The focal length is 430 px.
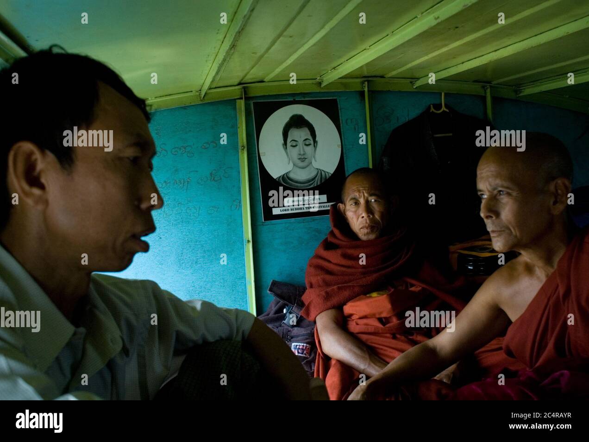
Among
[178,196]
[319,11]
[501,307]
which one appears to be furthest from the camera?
[178,196]

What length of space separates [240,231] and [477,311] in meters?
2.25

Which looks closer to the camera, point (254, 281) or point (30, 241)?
point (30, 241)

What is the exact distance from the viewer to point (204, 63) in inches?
109

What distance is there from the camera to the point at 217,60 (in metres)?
2.72

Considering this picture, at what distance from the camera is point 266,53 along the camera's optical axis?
282 centimetres

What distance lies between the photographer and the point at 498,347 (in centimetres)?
206

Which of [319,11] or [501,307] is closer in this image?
[501,307]

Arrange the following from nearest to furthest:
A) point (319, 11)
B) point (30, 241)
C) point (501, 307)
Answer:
point (30, 241) → point (501, 307) → point (319, 11)

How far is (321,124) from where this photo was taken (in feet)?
12.5

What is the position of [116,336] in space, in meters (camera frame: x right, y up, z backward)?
(-0.42, -0.27, -1.01)

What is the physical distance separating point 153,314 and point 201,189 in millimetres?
2545

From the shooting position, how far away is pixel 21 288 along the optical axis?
0.85m

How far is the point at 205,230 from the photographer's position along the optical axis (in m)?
3.64

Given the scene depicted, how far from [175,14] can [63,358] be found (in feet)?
5.21

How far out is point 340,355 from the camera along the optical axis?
2.56 meters

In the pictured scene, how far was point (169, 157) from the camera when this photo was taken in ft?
11.6

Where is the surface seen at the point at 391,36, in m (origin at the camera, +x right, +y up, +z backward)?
(0.60, 1.14, -2.68)

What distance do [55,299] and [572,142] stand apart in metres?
4.95

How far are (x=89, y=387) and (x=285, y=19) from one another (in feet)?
6.40

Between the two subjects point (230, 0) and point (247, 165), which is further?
point (247, 165)

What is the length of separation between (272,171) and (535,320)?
251cm

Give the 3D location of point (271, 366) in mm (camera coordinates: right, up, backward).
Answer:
(-68, -430, -1283)
